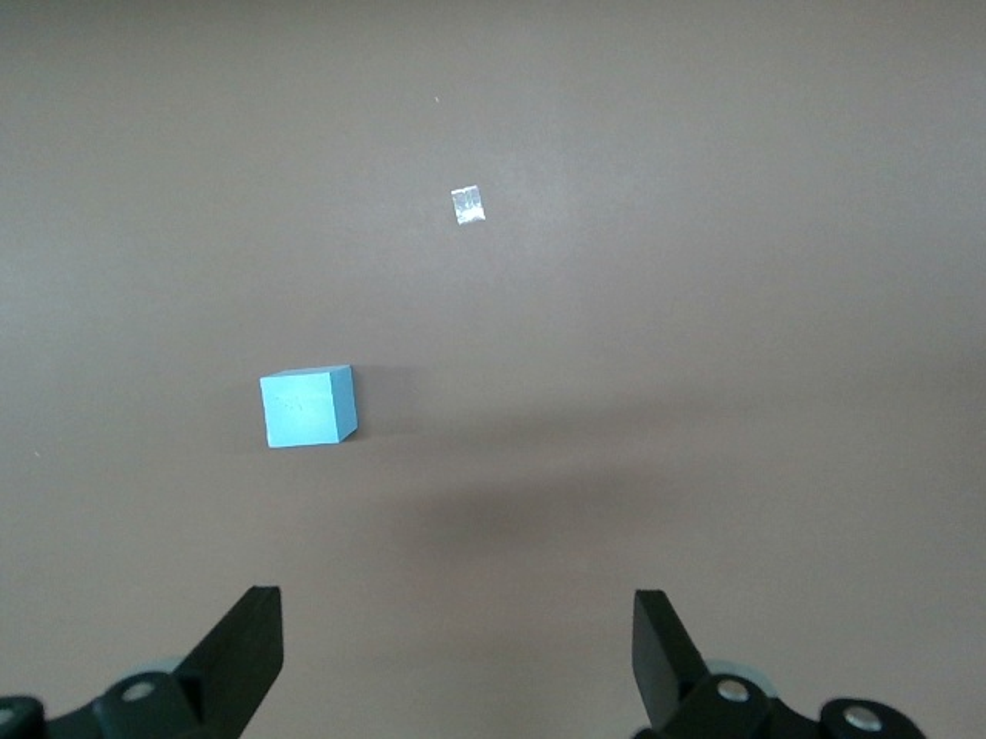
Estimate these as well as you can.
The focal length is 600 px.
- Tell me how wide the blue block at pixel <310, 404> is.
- 7.5 cm
